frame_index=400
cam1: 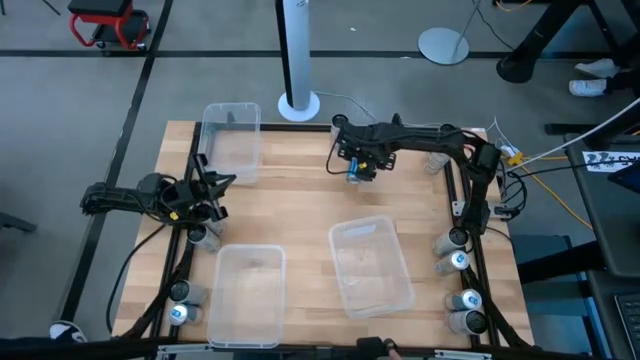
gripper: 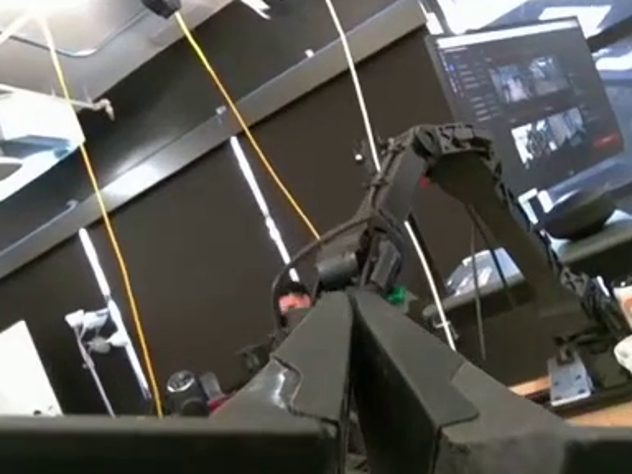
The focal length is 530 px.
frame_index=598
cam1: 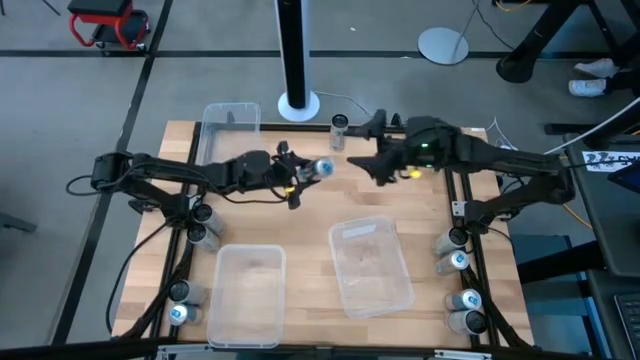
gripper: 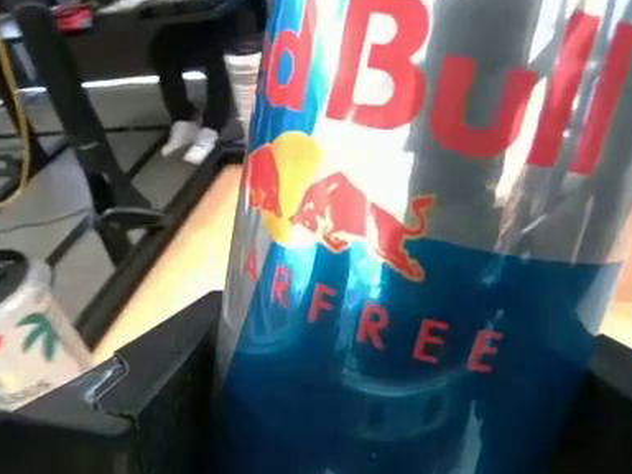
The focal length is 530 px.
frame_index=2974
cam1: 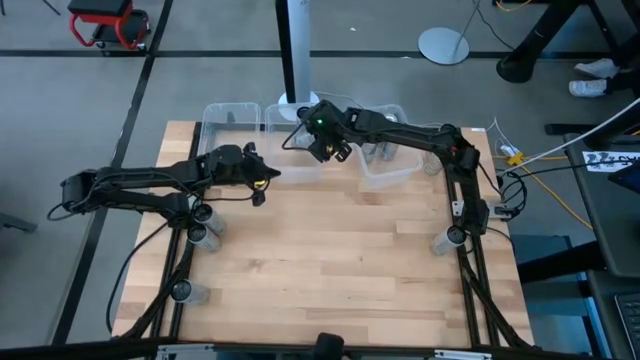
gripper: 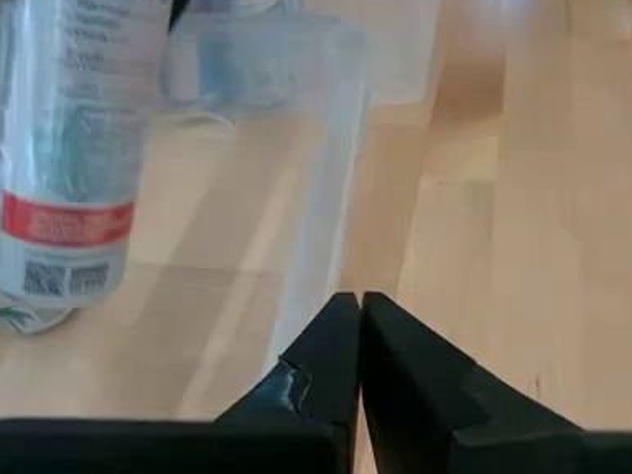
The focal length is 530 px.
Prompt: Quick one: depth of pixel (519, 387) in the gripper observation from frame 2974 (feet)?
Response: approximately 0.9ft

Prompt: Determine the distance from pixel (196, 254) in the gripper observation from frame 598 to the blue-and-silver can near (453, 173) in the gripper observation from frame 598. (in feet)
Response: approximately 1.6ft

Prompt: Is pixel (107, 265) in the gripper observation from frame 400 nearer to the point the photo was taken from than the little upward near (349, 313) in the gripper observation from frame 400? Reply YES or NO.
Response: NO

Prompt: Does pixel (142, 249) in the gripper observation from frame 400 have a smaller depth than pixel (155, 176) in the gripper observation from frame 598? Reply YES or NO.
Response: NO

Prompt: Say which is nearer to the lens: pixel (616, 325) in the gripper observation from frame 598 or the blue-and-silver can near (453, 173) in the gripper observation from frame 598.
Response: the blue-and-silver can near (453, 173) in the gripper observation from frame 598

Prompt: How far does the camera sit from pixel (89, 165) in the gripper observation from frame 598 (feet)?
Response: approximately 6.9ft

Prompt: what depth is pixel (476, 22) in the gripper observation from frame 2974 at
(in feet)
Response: approximately 1.5ft

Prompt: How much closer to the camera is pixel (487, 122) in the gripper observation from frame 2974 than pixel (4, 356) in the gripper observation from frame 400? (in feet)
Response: 12.2ft

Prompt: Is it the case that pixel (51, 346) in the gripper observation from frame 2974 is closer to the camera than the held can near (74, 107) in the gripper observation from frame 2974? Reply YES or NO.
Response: NO

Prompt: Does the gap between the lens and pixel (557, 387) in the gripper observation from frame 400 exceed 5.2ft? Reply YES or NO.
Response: NO

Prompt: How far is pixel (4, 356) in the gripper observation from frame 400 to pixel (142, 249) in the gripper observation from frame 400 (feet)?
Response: approximately 5.0ft

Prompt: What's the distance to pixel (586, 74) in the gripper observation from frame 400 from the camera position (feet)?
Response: approximately 4.3ft

